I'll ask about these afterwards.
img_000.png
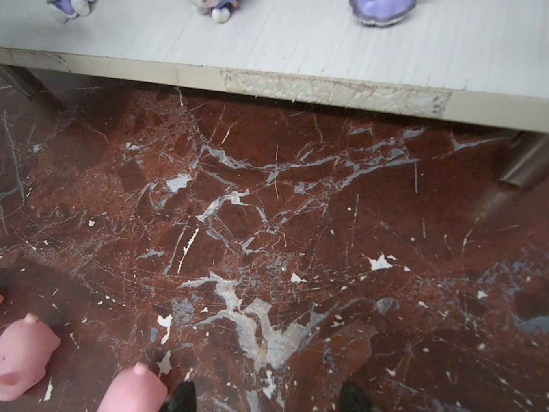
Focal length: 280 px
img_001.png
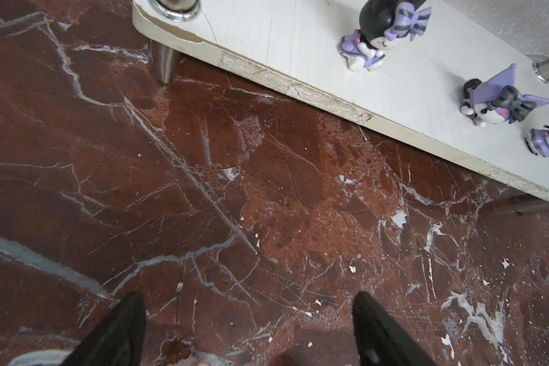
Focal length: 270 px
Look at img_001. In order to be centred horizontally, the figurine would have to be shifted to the left.
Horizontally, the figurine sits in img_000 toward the right.
